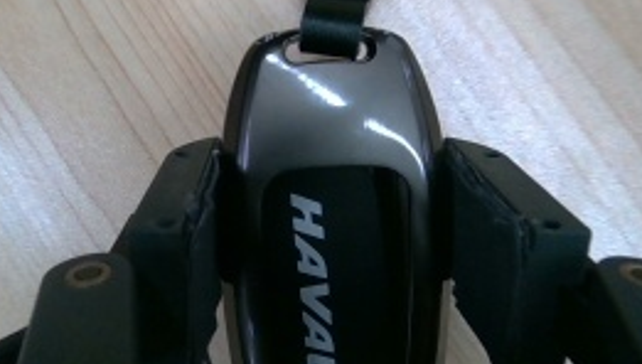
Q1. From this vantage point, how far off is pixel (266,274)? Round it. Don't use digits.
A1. nine centimetres

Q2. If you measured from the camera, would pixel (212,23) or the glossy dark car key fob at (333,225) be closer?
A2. the glossy dark car key fob at (333,225)

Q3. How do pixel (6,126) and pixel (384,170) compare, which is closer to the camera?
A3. pixel (384,170)

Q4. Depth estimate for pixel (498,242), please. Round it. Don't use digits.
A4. eight centimetres

